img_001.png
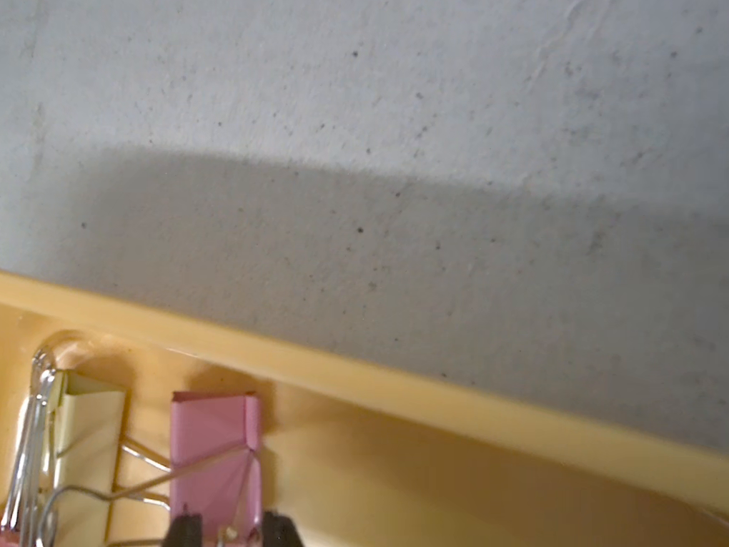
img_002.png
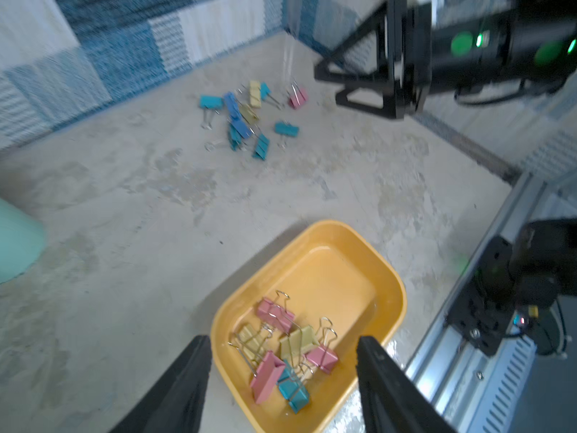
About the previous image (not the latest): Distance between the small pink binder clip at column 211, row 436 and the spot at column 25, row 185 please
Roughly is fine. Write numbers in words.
eleven centimetres
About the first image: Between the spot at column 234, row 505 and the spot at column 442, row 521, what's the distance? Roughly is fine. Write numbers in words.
five centimetres
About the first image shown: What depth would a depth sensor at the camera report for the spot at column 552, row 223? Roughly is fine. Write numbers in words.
fourteen centimetres
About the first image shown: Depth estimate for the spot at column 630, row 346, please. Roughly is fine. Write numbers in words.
fourteen centimetres
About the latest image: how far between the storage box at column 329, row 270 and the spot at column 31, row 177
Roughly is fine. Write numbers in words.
fifty-three centimetres
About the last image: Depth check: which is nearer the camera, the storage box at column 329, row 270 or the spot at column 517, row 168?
the storage box at column 329, row 270
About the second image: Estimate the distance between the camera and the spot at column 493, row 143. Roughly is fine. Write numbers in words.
fifty-five centimetres
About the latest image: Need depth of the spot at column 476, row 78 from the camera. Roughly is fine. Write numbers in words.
twenty-two centimetres
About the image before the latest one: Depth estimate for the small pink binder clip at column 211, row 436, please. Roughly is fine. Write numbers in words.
thirteen centimetres
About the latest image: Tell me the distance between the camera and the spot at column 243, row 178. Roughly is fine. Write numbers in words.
forty-five centimetres
